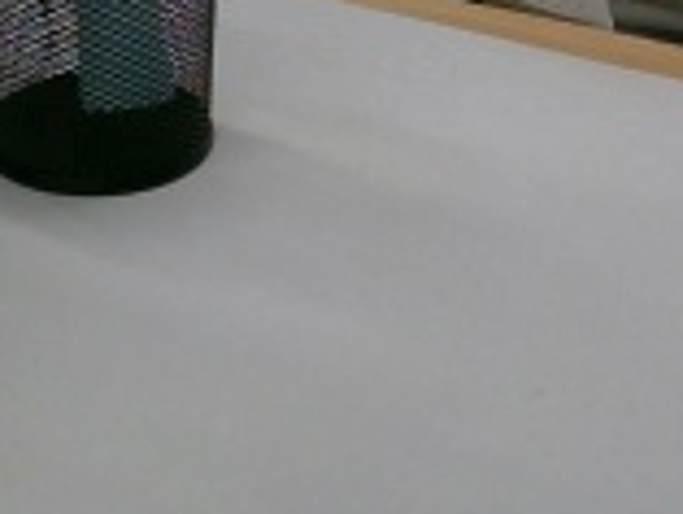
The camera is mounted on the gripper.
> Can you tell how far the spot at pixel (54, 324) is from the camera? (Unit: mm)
246 millimetres
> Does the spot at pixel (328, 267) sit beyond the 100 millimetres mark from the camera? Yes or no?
yes
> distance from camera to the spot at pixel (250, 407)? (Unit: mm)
230 millimetres
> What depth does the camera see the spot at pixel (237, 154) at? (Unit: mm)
331 millimetres
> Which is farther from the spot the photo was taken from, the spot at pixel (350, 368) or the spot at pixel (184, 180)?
the spot at pixel (184, 180)
